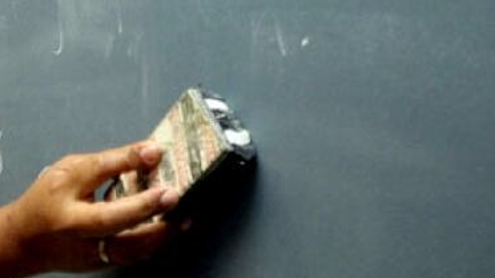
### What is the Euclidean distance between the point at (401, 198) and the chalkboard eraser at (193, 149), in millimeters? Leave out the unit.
139

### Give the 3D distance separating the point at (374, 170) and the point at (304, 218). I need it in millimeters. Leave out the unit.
61

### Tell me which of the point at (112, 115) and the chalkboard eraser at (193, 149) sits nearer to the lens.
chalkboard eraser at (193, 149)

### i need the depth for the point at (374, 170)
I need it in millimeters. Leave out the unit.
603

